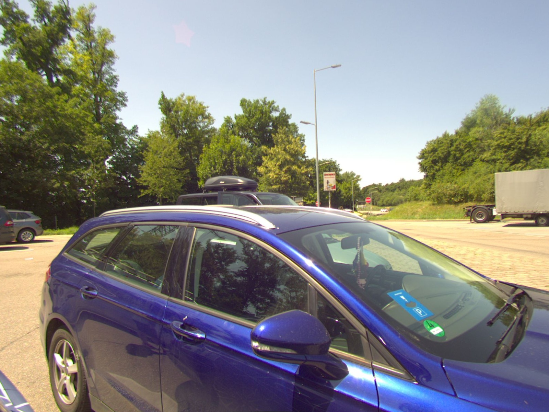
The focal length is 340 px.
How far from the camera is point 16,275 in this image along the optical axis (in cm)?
792

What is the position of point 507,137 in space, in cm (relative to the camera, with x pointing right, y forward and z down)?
(2493, 3728, -712)

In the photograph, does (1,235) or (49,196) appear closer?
(1,235)

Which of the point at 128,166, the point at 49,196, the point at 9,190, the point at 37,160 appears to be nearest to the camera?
the point at 9,190

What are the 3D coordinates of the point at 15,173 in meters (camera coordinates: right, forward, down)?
(-18.54, 23.96, -2.25)

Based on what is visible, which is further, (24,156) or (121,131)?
(121,131)

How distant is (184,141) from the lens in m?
43.5

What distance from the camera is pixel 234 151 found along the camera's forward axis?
1411 inches

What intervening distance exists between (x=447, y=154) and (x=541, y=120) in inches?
404

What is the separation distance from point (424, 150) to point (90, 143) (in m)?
43.5

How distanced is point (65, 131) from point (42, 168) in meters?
3.53

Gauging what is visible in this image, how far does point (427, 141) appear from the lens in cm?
5246

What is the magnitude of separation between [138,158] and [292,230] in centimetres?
3993

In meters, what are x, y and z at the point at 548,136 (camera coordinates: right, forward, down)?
(28.64, 36.67, -7.10)

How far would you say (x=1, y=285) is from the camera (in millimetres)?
6768

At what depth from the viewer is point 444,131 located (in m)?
48.7

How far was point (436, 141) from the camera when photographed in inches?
1888

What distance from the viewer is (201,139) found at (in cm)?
5078

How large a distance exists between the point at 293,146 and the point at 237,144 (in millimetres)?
13328

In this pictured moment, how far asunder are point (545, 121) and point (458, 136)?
33.3ft

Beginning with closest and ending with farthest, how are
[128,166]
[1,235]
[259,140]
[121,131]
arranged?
[1,235], [128,166], [121,131], [259,140]

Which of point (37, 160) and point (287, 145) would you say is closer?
point (287, 145)

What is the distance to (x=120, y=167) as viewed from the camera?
121 feet
